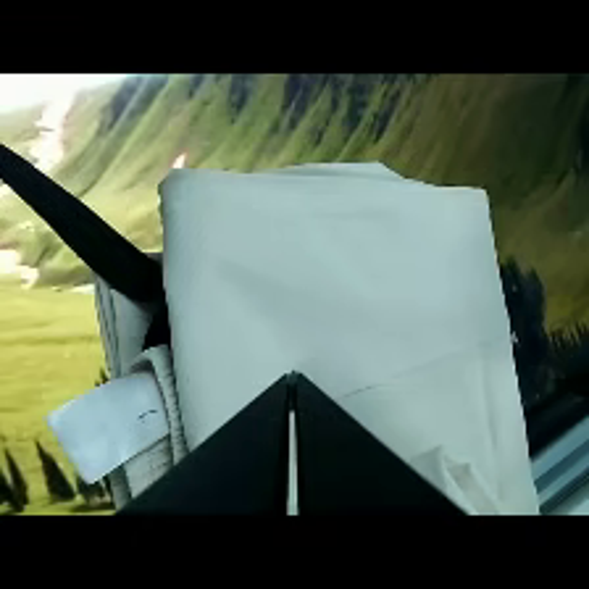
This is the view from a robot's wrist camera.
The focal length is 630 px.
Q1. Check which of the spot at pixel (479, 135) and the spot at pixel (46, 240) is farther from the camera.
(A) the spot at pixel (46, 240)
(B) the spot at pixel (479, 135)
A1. (B)

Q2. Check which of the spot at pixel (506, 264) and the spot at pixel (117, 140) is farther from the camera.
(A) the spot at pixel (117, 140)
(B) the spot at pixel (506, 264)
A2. (B)

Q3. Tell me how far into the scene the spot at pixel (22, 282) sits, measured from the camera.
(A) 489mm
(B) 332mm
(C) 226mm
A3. (B)

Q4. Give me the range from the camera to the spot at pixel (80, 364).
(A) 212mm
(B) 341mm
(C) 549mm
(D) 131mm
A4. (B)

